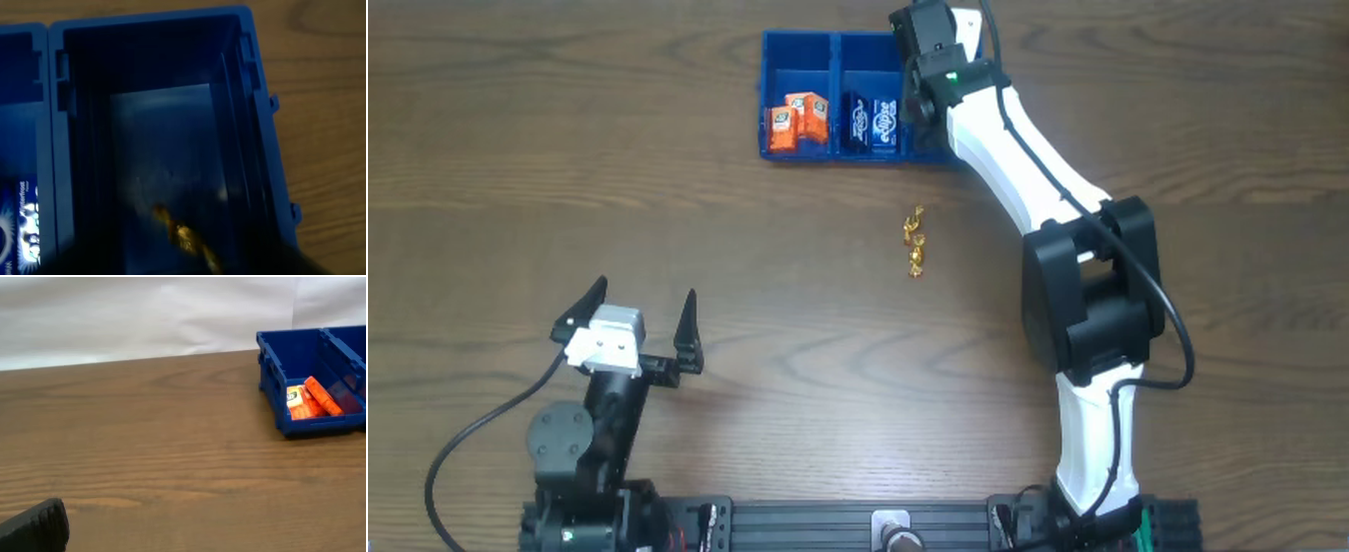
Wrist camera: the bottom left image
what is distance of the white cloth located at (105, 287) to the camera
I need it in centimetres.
about 55.3 centimetres
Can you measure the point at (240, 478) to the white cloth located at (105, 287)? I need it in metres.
about 0.397 metres
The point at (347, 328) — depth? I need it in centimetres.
about 45.8 centimetres
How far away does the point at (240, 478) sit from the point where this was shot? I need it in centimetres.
about 34.1 centimetres
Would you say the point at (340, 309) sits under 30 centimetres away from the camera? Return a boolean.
false
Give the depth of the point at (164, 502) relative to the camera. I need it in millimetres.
about 328 millimetres
